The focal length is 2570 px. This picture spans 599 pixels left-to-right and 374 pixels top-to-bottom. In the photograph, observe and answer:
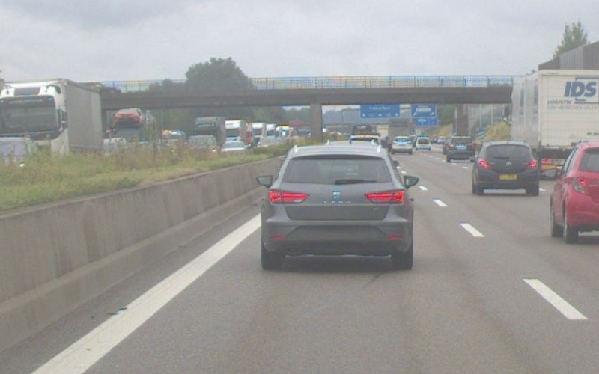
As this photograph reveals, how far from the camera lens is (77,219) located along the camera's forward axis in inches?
867

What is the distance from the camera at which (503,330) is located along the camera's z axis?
1993 centimetres

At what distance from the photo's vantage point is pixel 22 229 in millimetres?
18797

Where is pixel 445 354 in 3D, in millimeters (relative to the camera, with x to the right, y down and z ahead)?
(1018, 1159, 17828)

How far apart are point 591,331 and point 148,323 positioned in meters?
3.50

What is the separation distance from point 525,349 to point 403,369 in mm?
1793

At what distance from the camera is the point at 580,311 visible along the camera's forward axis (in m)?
22.2

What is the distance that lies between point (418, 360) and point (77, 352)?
233 centimetres

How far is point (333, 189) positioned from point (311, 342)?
8335mm

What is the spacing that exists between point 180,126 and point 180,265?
2938 centimetres

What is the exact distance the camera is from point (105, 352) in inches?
705

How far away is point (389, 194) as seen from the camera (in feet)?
89.1

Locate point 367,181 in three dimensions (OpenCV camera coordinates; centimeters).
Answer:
(72, -6, 2723)

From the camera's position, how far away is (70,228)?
71.3ft

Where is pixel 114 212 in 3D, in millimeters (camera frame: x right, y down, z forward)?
(-1803, 246, 25149)

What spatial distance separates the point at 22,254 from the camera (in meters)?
18.7

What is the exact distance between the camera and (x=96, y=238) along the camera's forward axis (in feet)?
76.1

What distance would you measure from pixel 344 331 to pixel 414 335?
62 cm
